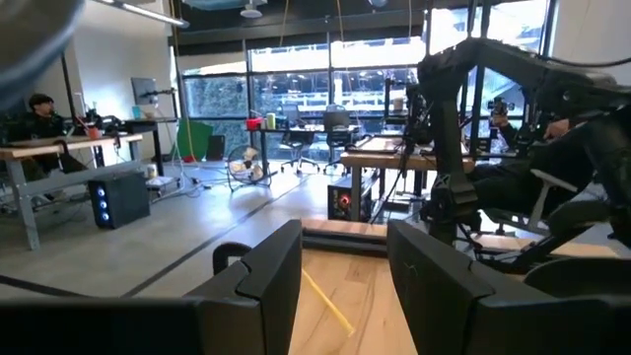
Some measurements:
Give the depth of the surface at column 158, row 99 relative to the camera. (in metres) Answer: 4.164 metres or so.
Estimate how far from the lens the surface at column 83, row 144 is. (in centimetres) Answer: The camera is 300.8 centimetres from the surface at column 83, row 144.
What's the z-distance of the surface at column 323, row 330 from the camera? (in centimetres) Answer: Looks like 47.6 centimetres.
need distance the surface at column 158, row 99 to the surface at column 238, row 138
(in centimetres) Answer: Roughly 140.3 centimetres in a straight line.
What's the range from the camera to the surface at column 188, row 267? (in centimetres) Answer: The camera is 237.6 centimetres from the surface at column 188, row 267.
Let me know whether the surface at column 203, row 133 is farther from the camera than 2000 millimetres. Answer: yes
